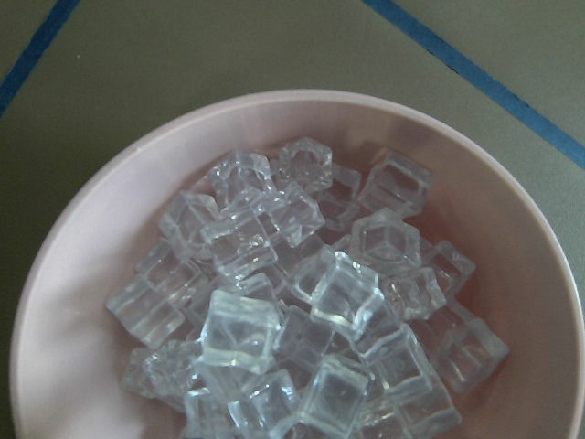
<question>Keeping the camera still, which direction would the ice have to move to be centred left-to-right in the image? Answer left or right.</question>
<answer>left</answer>
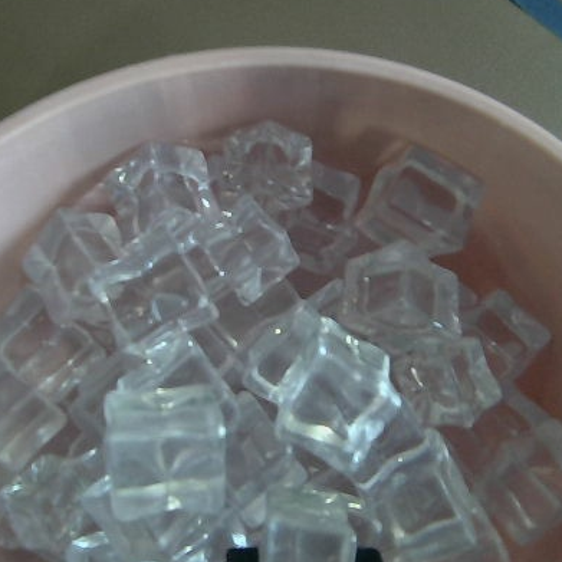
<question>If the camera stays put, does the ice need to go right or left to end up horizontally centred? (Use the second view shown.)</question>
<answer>right</answer>
